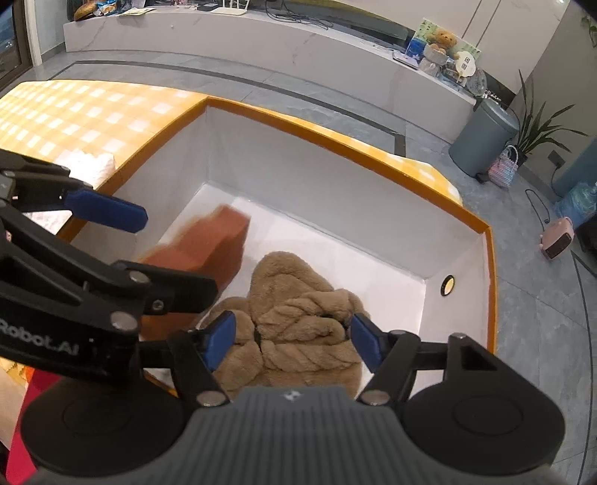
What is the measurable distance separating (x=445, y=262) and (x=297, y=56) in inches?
57.43

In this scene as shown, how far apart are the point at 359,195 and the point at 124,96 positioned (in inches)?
17.94

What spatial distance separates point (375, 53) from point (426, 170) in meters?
1.117

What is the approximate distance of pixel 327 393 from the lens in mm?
57

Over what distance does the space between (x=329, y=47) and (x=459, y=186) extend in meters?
0.965

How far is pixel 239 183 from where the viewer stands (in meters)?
0.287

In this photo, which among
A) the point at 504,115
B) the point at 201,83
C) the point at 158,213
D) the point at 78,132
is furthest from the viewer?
the point at 201,83

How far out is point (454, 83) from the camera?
115.7 centimetres

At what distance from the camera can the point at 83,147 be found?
303 millimetres

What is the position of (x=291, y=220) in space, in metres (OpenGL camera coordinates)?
(-0.005, 0.034, -0.301)

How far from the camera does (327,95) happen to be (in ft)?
4.341

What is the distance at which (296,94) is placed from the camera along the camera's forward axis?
4.163 ft

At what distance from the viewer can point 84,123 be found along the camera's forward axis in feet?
1.077

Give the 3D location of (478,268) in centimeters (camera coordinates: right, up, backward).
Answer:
(16.0, -1.5, -20.9)

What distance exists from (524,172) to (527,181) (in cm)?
9.0

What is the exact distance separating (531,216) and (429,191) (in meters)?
1.680

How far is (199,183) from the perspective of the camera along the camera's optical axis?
0.287 m

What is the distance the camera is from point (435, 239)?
0.805 feet

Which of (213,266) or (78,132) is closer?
(213,266)

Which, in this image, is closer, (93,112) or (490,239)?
(490,239)

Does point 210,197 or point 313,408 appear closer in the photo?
point 313,408

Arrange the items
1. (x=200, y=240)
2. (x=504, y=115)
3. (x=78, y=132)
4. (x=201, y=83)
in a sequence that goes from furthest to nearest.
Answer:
(x=201, y=83), (x=504, y=115), (x=78, y=132), (x=200, y=240)

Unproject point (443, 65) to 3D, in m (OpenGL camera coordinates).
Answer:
(0.805, 1.018, -1.117)
